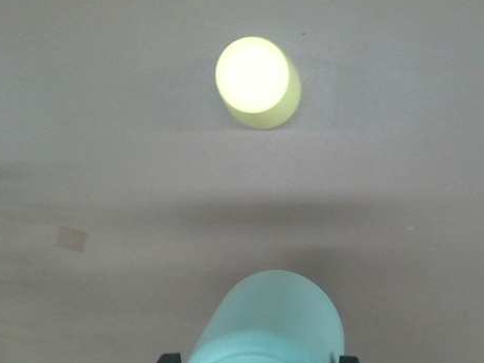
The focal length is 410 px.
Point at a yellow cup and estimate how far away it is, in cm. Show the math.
Location: (256, 80)
Endpoints: (223, 103), (291, 63)
Apparent span = √((291 - 223)² + (103 - 63)²) = 79 px
True span ≈ 6.0 cm
Depth = focal length · true span / apparent span = 410 · 6.0 / 79 = 31.1 cm
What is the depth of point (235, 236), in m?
0.42
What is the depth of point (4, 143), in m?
0.41
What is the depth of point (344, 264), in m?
0.42
